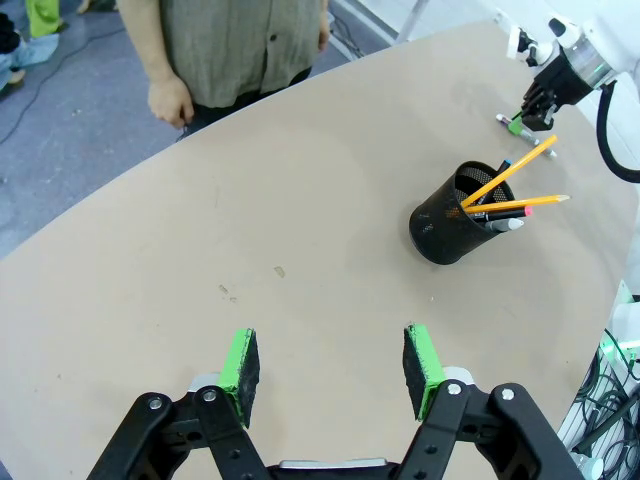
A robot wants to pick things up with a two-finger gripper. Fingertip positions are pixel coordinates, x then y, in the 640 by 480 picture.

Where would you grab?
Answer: [[492, 161], [517, 238]]

